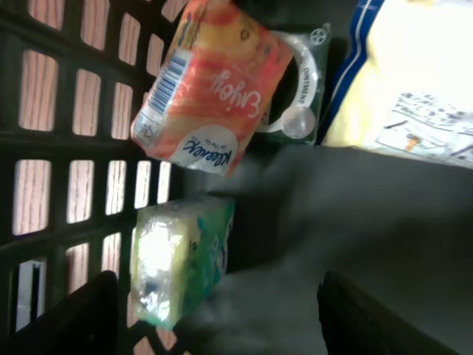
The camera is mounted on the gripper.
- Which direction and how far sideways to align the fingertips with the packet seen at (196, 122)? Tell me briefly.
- About 0.8 centimetres to the left.
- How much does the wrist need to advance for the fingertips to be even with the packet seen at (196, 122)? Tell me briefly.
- Around 7.2 centimetres forward.
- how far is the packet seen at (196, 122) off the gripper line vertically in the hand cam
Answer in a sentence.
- Move 2.8 centimetres up.
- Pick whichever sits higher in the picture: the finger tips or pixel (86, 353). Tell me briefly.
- In the picture, the finger tips appear higher than pixel (86, 353).
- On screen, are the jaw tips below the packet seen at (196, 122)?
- Yes.
